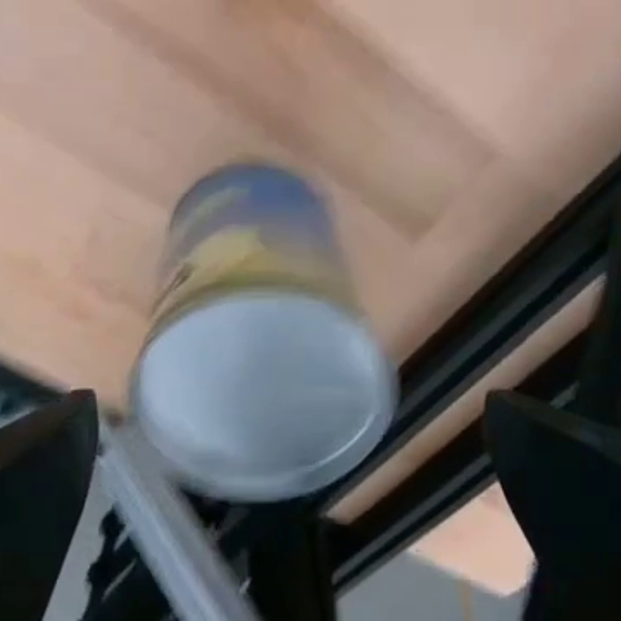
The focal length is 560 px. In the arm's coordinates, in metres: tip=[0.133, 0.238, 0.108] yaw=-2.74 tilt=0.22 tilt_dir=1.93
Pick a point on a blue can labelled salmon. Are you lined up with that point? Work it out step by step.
Blue can labelled salmon: pixel (252, 240)
Spot straight below the gripper: (295, 346)
Gap right in the picture ≈ -0.010 m
Gap up in the picture ≈ 0.013 m
Picture right, in the arm's axes = (cos(yaw), sin(yaw)) = (cos(-2.74), sin(-2.74)) = (-0.920, -0.391)
Picture up, in the arm's axes = (-sin(yaw), cos(yaw)) = (0.391, -0.920)
Move = gap right × picture right + gap up × picture up = -0.010 × (-0.920, -0.391) + 0.013 × (0.391, -0.920) = (0.014, -0.008) m
Goal = tip + move = (0.133, 0.238) + (0.014, -0.008) = (0.147, 0.230) m
Distance to move = √(0.014² + (-0.008)²) = 0.016 m
Lined up (within 0.02 m)? 0.016 < 0.02, so yes
